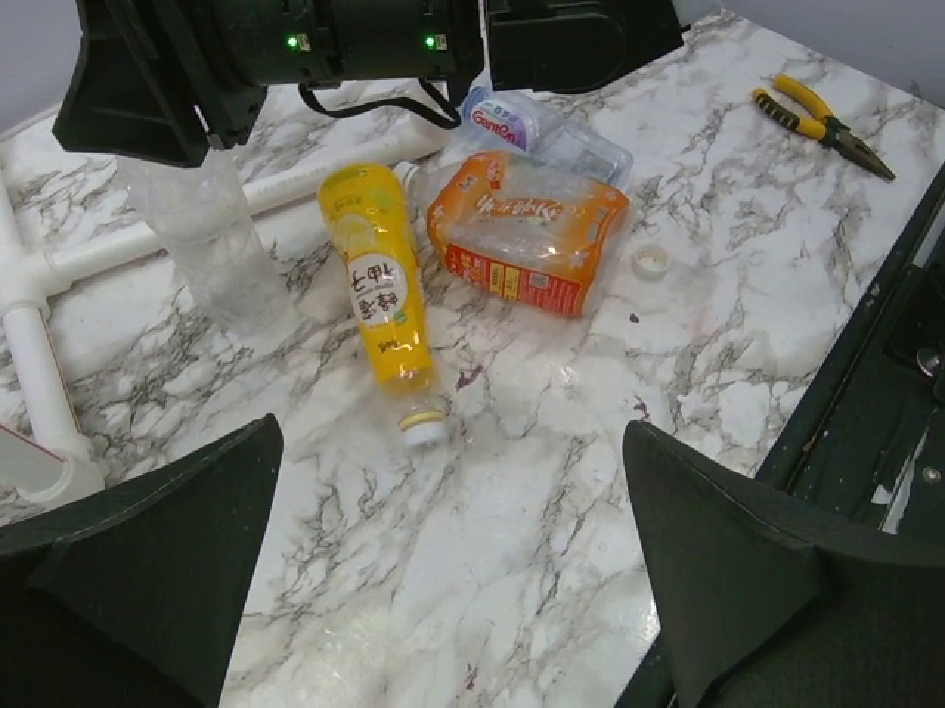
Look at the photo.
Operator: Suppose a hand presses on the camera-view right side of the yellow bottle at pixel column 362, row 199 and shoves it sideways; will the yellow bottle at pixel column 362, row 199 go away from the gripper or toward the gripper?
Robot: Away from the gripper
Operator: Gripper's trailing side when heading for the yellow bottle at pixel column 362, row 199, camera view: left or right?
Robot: Right
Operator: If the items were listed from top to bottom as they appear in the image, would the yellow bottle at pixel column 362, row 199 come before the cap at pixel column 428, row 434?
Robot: Yes
